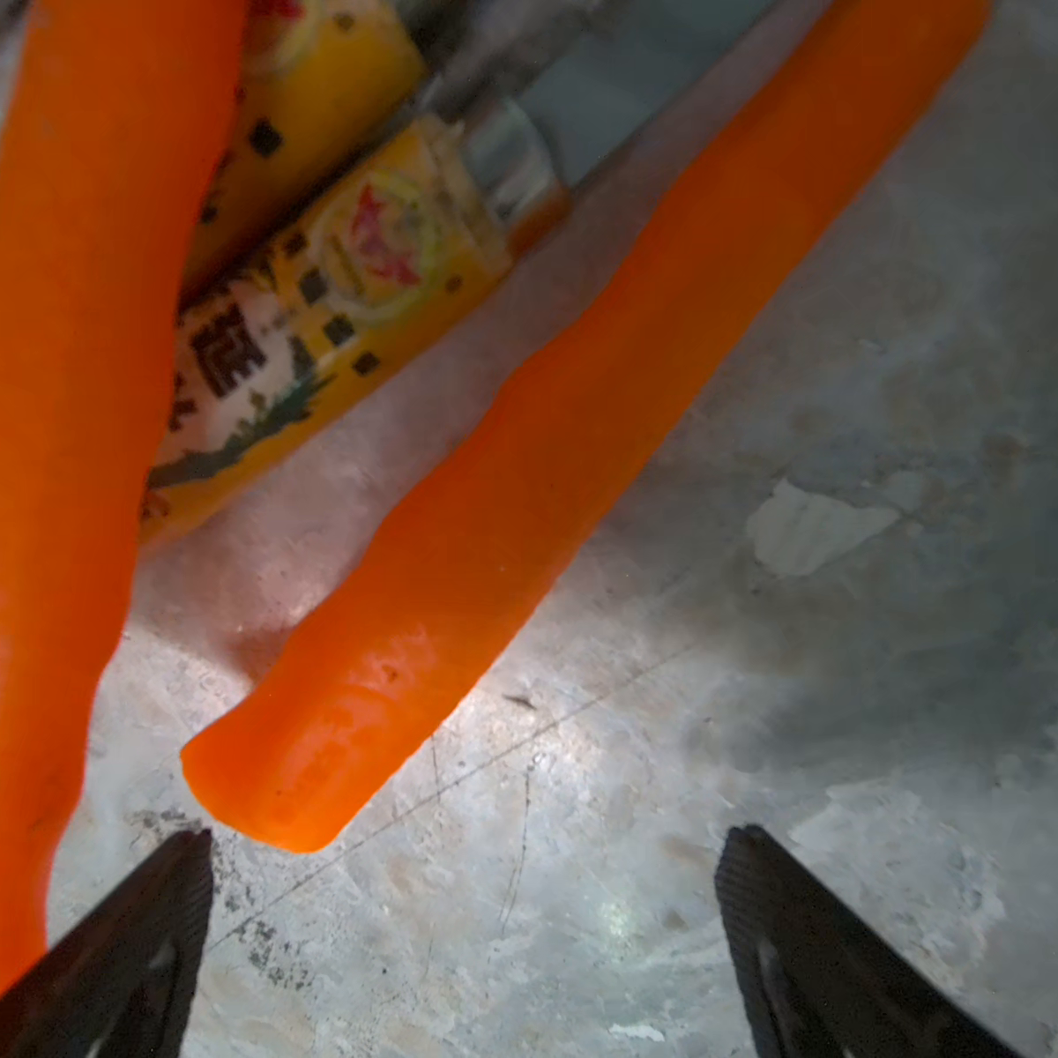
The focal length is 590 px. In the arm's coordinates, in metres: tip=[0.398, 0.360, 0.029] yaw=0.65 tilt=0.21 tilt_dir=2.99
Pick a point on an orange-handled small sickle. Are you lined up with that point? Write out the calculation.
Orange-handled small sickle: at (481, 538)
Spot straight below the gripper: (473, 770)
Error right in the image: about 0.002 m
Error up in the image: about 0.051 m
Image right, in the arm's axes = (cos(yaw), sin(yaw)) = (cos(0.65), sin(0.65)) = (0.796, 0.605)
Image up, in the arm's axes = (-sin(yaw), cos(yaw)) = (-0.605, 0.796)
Move = error right * image right + error up * image up = 0.002 * (0.796, 0.605) + 0.051 * (-0.605, 0.796) = (-0.029, 0.042) m
Goal = tip + move = (0.398, 0.360) + (-0.029, 0.042) = (0.369, 0.402) m
Length of the move = sqrt((-0.029)^2 + 0.042^2) = 0.051 m
Lined up (within 0.02 m)? 0.051 >= 0.02, so no
